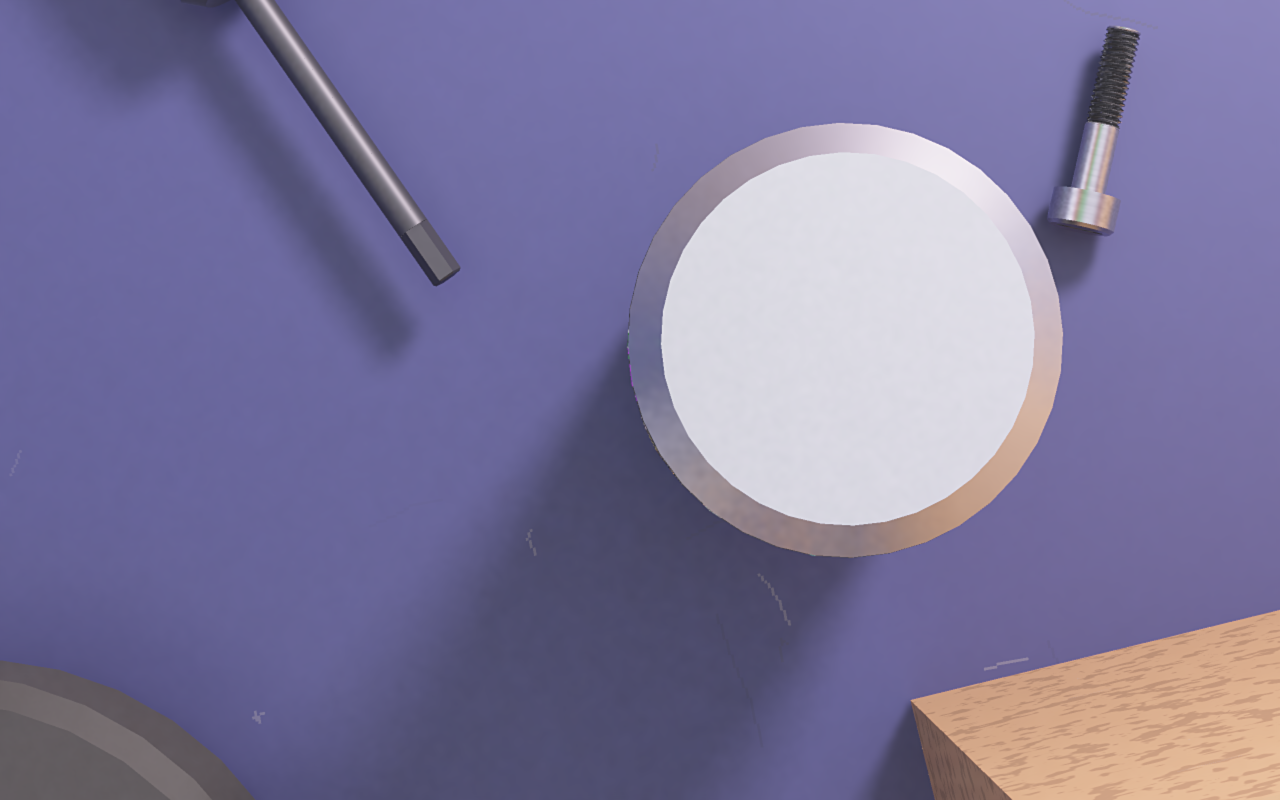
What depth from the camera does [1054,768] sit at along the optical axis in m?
0.35

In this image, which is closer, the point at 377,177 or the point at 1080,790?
the point at 1080,790

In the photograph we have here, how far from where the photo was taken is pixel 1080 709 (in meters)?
0.40

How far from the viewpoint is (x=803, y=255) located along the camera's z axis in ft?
1.09

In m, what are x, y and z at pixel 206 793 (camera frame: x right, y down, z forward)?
(-0.068, 0.062, 0.433)

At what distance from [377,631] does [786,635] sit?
0.227 ft

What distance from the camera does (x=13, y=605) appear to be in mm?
465

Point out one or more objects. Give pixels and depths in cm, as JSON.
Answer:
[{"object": "bolt", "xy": [1098, 143], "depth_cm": 45.7}]

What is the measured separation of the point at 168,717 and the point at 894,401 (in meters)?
0.18

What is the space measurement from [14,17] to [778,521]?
0.20 metres

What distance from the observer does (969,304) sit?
0.33 metres

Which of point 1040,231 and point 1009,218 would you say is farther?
point 1040,231

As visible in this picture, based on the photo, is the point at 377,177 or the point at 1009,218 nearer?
the point at 1009,218

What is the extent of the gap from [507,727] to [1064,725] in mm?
113

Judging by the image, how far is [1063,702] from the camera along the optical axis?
0.41 m

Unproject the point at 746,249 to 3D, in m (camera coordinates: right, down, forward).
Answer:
(0.013, -0.018, 0.331)

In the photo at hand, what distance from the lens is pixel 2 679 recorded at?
1.426 feet

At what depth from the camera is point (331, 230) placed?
0.47 meters
